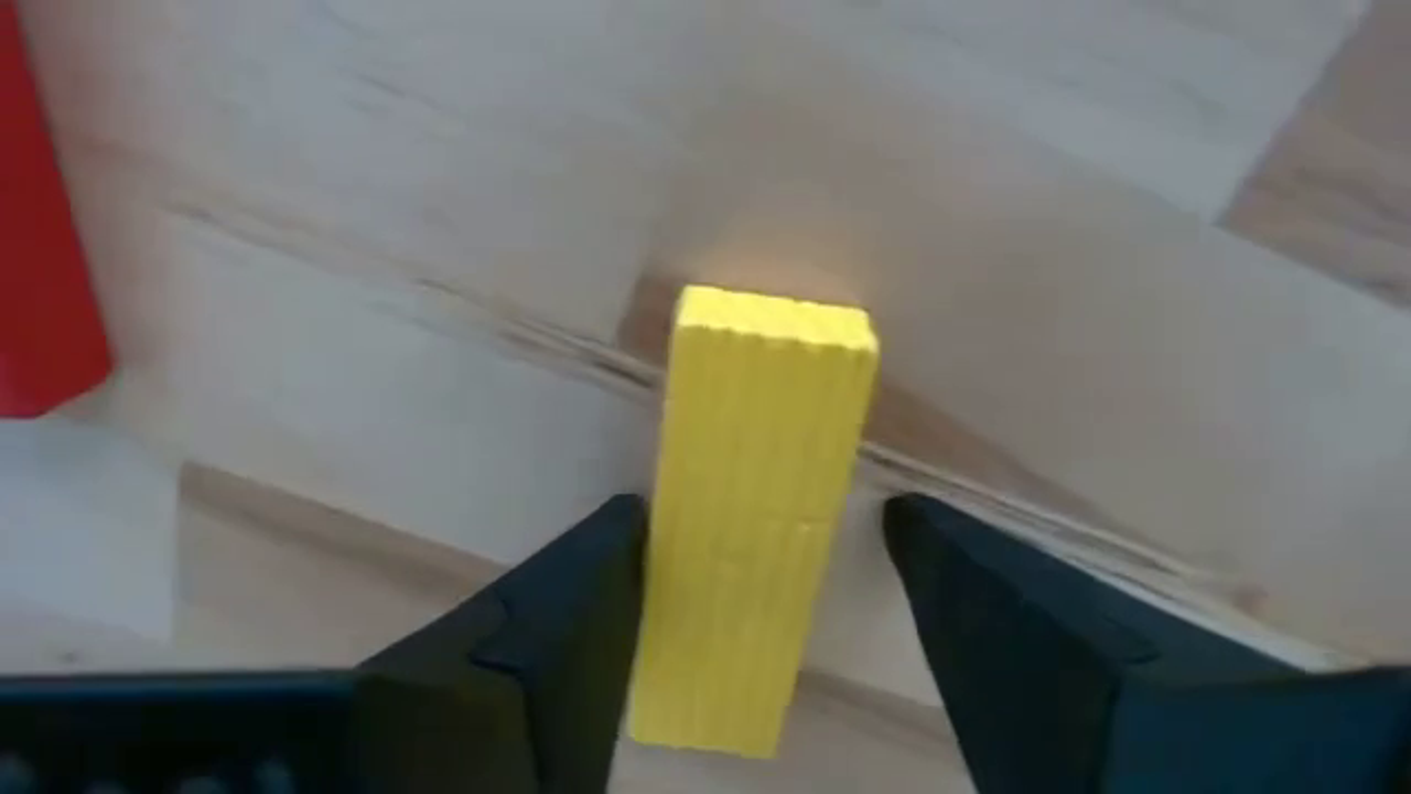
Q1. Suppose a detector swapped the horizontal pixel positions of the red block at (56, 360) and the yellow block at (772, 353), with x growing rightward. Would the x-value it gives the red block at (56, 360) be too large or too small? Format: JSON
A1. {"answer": "too large"}

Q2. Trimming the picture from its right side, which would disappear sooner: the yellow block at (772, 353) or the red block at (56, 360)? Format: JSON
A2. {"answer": "the yellow block"}

